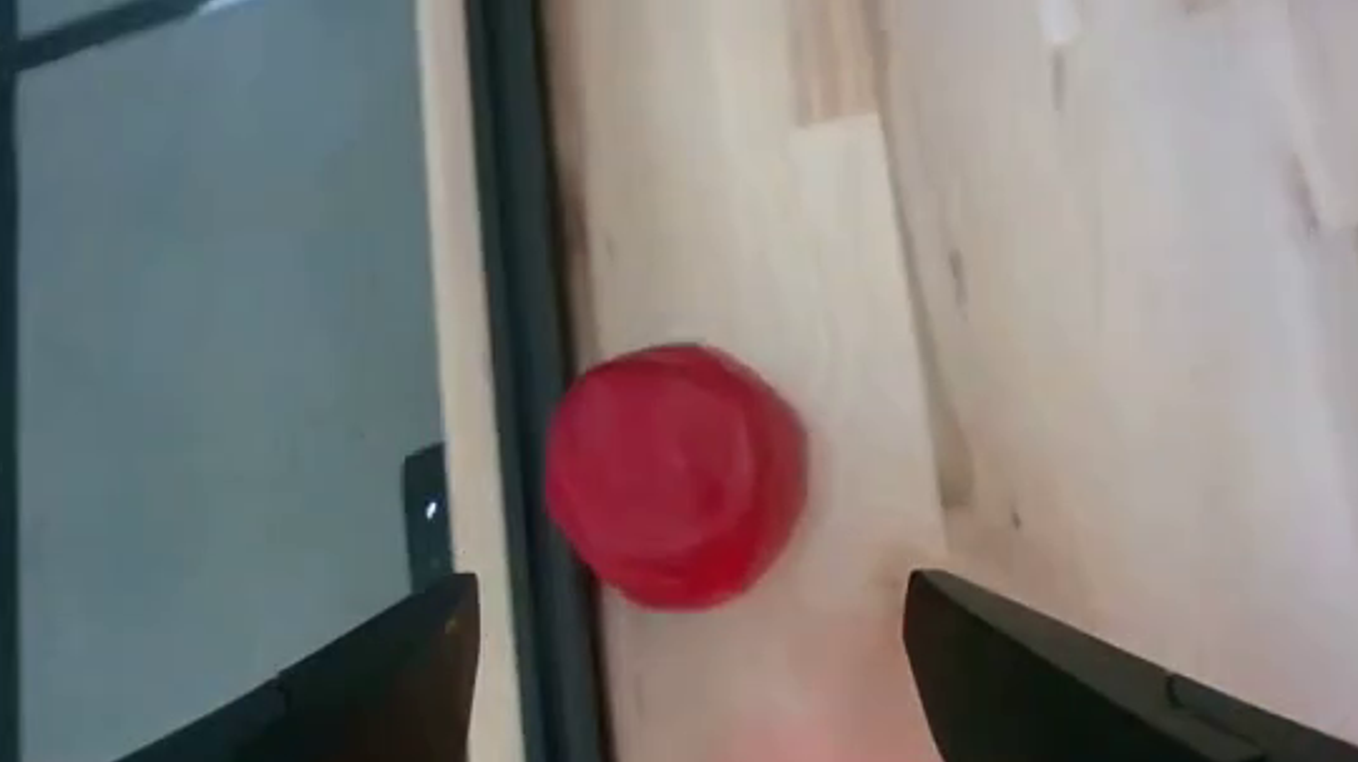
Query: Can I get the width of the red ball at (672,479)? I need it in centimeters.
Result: 6.1 cm
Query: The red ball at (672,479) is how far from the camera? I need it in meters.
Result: 0.177 m
